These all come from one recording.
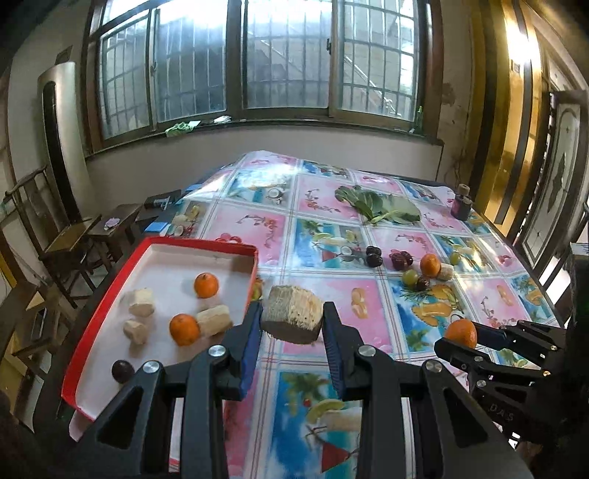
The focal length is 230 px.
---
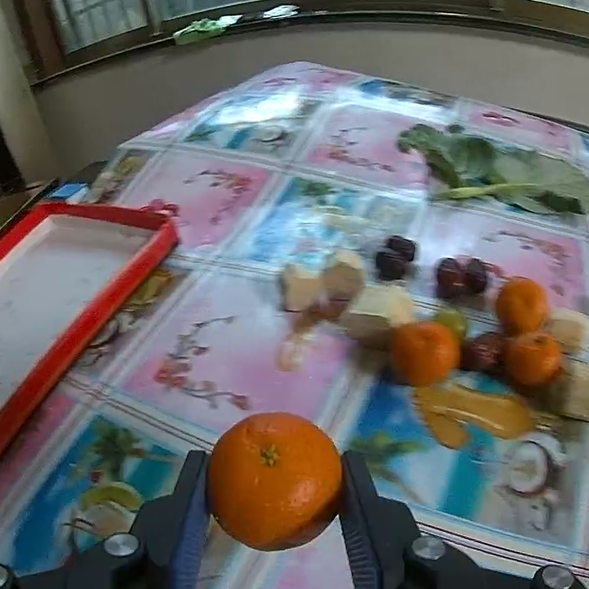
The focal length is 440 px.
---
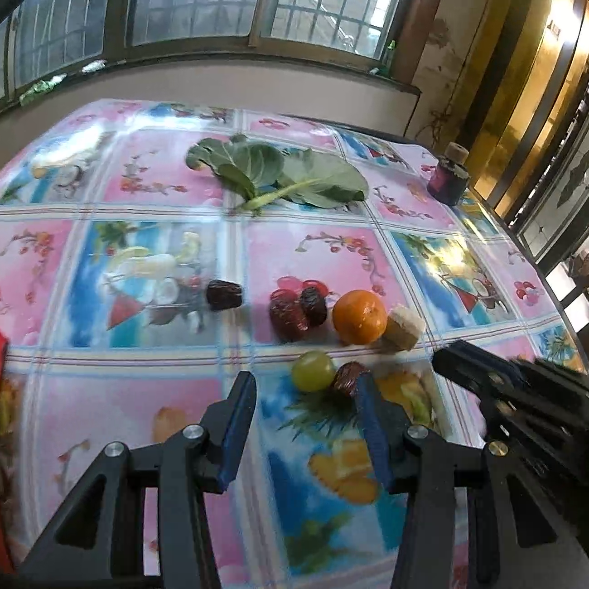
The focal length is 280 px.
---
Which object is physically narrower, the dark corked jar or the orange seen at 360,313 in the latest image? the orange
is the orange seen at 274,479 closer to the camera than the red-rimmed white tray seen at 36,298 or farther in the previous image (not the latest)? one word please closer
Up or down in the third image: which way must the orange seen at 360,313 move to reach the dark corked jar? up
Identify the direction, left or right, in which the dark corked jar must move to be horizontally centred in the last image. left
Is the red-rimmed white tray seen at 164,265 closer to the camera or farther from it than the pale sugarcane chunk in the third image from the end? farther
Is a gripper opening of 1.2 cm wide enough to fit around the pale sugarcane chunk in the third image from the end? no
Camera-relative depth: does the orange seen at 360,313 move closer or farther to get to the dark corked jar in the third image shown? farther
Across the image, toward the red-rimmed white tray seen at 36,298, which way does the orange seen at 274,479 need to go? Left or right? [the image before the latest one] left
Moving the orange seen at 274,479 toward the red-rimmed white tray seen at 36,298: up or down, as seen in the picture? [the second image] up
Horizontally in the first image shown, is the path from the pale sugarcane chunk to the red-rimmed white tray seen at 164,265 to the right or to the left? left
